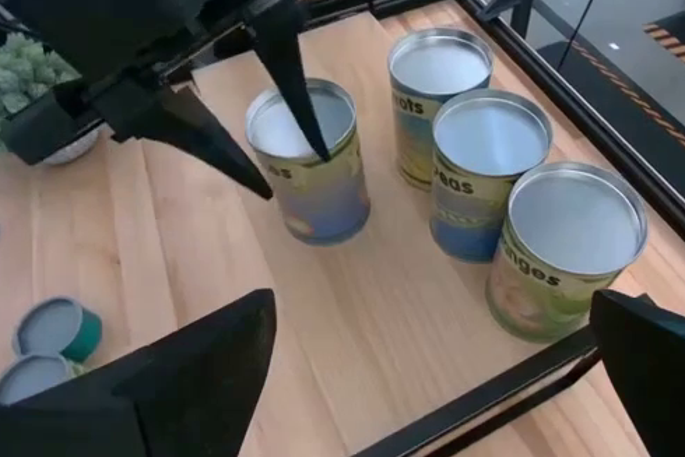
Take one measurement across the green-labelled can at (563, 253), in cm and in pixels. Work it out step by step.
Actual size ≈ 5.9 cm
Opposite edges: (500, 237), (622, 269)
Size in pixels = √((622 - 500)² + (269 - 237)²) = 126 px
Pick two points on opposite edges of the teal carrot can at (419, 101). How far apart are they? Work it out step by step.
Actual size ≈ 8.7 cm
Opposite edges: (396, 142), (460, 31)
Size in pixels = √((460 - 396)² + (142 - 31)²) = 128 px
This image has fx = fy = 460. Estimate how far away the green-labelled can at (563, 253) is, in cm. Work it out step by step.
Depth = focal length × actual size / size in pixels = 460 × 5.9 / 126 = 21.5 cm
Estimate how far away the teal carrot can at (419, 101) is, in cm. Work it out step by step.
Depth = focal length × actual size / size in pixels = 460 × 8.7 / 128 = 31.3 cm
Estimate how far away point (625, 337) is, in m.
0.094
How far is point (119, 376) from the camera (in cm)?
6.3
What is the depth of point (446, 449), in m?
0.382
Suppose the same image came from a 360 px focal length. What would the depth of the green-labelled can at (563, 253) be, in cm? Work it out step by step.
Depth = focal length × actual size / size in pixels = 360 × 5.9 / 126 = 16.9 cm
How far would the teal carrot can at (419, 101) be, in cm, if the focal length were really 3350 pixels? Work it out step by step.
Depth = focal length × actual size / size in pixels = 3350 × 8.7 / 128 = 227.7 cm
